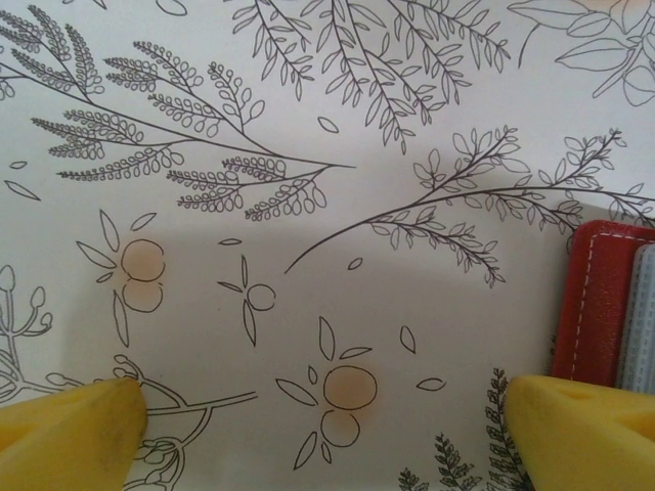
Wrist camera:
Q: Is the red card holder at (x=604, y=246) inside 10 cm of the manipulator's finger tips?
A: Yes.
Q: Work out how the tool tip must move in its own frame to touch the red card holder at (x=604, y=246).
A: 5.8 cm right, then 3.4 cm up, then 0.9 cm forward.
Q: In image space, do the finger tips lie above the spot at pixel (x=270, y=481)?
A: Yes.
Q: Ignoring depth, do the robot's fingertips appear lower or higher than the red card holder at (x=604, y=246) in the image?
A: Lower.
